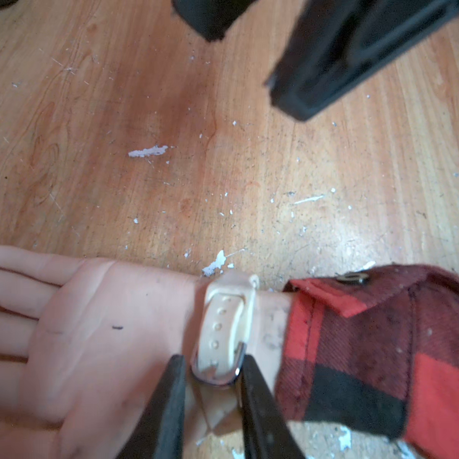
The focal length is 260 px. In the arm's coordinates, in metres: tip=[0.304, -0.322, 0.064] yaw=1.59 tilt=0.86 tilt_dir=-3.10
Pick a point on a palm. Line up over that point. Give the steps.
Palm: at (101, 335)
Spot straight below the gripper: (211, 367)
Offset right in the image ≈ -0.051 m
Offset up in the image ≈ 0.011 m
Image right, in the arm's axes = (cos(yaw), sin(yaw)) = (cos(1.59), sin(1.59)) = (-0.019, 1.000)
Image up, in the arm's axes = (-sin(yaw), cos(yaw)) = (-1.000, -0.019)
Move = offset right × image right + offset up × image up = -0.051 × (-0.019, 1.000) + 0.011 × (-1.000, -0.019) = (-0.010, -0.051) m
Target = tip + move = (0.304, -0.322) + (-0.010, -0.051) = (0.294, -0.373) m
Distance to move = √((-0.010)² + (-0.051)²) = 0.052 m
Lined up to begin with (within 0.02 m)? 0.052 ≥ 0.02, so no
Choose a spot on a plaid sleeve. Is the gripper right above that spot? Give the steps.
Plaid sleeve: at (412, 362)
Spot straight below the gripper: (211, 367)
Offset right in the image ≈ 0.071 m
Offset up in the image ≈ 0.002 m
Image right, in the arm's axes = (cos(yaw), sin(yaw)) = (cos(1.59), sin(1.59)) = (-0.019, 1.000)
Image up, in the arm's axes = (-sin(yaw), cos(yaw)) = (-1.000, -0.019)
Move = offset right × image right + offset up × image up = 0.071 × (-0.019, 1.000) + 0.002 × (-1.000, -0.019) = (-0.003, 0.071) m
Target = tip + move = (0.304, -0.322) + (-0.003, 0.071) = (0.301, -0.251) m
Distance to move = √((-0.003)² + 0.071²) = 0.071 m
Lined up (within 0.02 m)? 0.071 ≥ 0.02, so no
